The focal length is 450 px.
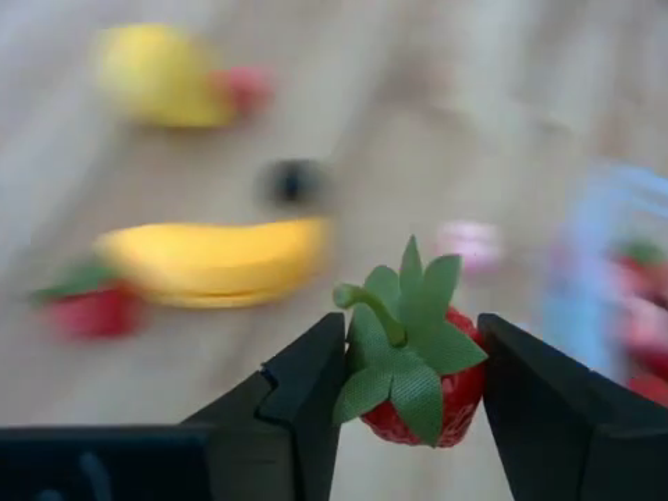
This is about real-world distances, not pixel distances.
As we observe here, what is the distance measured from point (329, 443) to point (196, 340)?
14.3 cm

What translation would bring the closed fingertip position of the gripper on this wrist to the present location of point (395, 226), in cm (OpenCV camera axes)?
(1.7, -3.4, 14.9)

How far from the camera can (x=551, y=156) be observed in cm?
30.9

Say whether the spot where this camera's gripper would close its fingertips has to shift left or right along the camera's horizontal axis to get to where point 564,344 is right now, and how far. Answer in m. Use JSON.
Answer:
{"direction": "right", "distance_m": 0.122}

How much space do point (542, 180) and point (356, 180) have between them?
136 mm

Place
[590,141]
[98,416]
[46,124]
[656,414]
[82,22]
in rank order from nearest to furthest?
[656,414] → [98,416] → [46,124] → [82,22] → [590,141]

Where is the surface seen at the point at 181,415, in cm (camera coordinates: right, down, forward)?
(-6.6, 7.2, 20.1)

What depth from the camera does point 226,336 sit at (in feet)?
0.706

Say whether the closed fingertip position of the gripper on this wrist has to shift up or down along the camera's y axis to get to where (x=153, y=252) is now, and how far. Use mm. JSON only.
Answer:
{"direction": "up", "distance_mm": 19}

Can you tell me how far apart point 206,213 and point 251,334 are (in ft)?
0.211

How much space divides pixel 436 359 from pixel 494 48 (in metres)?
0.311

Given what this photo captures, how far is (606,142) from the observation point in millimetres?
329

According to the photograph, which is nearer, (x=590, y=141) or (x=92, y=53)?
(x=92, y=53)

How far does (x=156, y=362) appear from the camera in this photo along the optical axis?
20.4cm

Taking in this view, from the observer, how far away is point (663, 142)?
349 millimetres

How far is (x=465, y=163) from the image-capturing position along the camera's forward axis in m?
0.285

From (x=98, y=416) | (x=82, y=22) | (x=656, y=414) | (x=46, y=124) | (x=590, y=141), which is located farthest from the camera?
(x=590, y=141)

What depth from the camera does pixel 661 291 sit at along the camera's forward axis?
0.865 ft

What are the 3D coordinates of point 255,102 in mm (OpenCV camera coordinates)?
(-41, -79, 243)

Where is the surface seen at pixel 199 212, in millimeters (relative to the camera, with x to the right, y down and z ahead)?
(-66, -19, 230)

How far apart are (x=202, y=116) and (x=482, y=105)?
7.42 inches

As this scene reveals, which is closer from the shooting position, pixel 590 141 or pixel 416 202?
pixel 416 202

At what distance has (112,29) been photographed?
0.806 ft

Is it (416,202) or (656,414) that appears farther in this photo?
(416,202)

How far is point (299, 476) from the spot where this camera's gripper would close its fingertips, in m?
0.052

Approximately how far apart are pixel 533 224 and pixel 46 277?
0.884ft

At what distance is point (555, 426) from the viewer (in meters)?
0.064
